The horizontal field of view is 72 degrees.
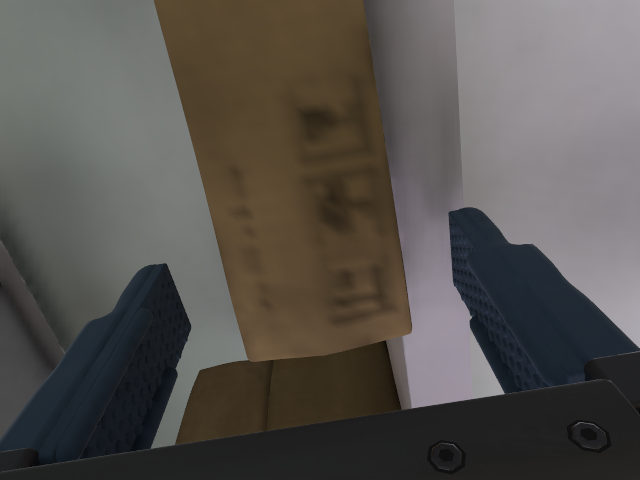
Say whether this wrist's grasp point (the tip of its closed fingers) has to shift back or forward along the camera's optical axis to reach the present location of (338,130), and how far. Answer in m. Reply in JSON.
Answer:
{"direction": "back", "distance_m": 0.023}

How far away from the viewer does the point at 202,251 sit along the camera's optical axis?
54.8 centimetres

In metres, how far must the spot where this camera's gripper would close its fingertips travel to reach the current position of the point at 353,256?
0.020

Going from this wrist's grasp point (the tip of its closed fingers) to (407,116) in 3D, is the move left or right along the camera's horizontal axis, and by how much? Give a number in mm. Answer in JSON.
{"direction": "right", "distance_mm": 34}

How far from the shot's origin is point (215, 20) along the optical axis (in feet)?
0.407

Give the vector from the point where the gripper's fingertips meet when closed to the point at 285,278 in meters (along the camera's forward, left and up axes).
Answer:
(-0.011, 0.009, -0.001)

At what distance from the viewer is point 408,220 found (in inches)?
7.02

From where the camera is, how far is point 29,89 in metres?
0.461

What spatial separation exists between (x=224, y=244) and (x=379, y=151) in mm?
56

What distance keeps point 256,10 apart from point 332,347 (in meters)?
0.105

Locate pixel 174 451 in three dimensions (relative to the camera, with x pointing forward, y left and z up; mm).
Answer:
(65, 22, -31)

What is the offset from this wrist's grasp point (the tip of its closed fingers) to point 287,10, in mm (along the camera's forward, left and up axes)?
(-30, 6, 75)

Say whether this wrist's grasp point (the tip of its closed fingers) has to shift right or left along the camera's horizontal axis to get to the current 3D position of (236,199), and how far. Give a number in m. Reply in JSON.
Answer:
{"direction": "left", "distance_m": 0.023}

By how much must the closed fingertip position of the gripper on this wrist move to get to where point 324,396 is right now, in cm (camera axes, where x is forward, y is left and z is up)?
(18.2, -0.6, -10.8)

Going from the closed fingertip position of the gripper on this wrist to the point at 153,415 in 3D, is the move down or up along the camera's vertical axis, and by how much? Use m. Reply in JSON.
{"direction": "down", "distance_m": 0.036}

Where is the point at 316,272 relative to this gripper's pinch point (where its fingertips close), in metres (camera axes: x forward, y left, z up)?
(-0.012, -0.001, 0.001)

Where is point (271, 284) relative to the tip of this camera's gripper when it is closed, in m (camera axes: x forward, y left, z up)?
(-0.010, 0.013, -0.003)

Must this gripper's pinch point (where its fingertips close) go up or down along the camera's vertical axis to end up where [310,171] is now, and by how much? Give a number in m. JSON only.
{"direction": "up", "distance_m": 0.032}

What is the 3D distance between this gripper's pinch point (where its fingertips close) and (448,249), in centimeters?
6.5

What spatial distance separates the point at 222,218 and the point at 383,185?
0.051 meters
